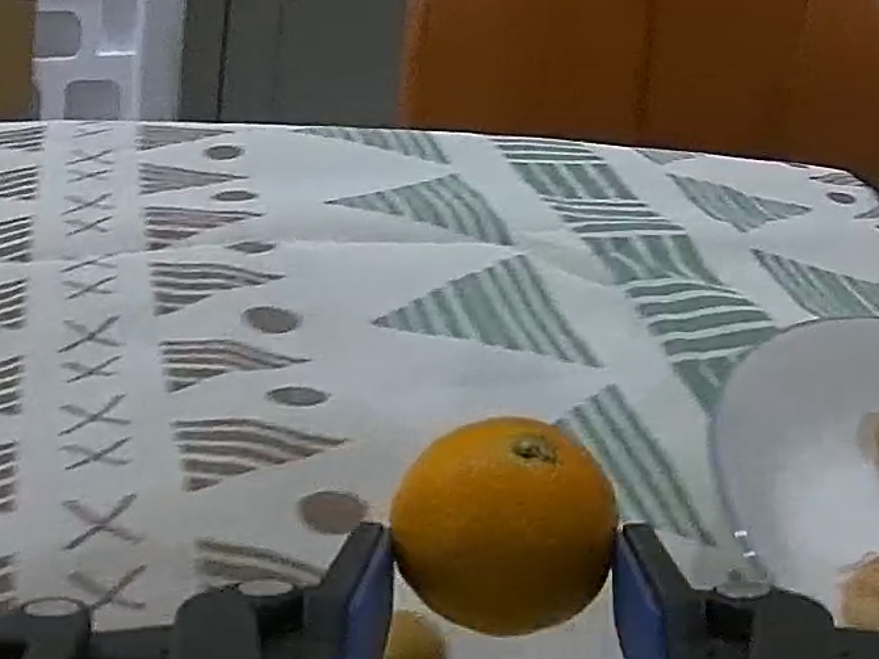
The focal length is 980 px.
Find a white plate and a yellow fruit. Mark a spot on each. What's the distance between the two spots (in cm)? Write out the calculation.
White plate: at (813, 507), depth ≈ 29.0 cm
Yellow fruit: at (506, 519), depth ≈ 13.8 cm
Gap in the image plane ≈ 10.0 cm
Depth gap = 29.0 - 13.8 = 15.2 cm
Distance = √(gap in the image plane² + depth gap²) = √(10.0² + 15.2²) = 18.2 cm
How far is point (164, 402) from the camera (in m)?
0.277
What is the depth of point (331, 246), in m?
0.374
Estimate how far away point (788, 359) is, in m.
0.307
